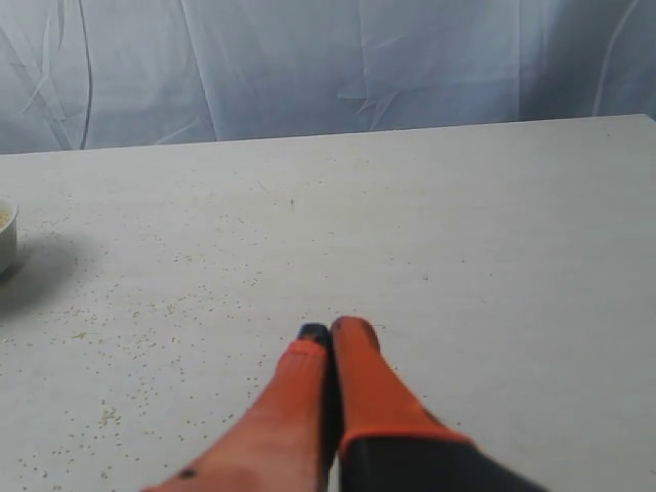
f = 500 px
point (461, 457) depth (from camera) (inches) ... 2.6
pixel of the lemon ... not in the image
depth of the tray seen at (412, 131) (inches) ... can't see any tray
Euclidean point (533, 458)–point (126, 224) (inches) ... 16.7
nearest to cam (the tabletop seen at (123, 318)|point (211, 155)) ... tabletop seen at (123, 318)
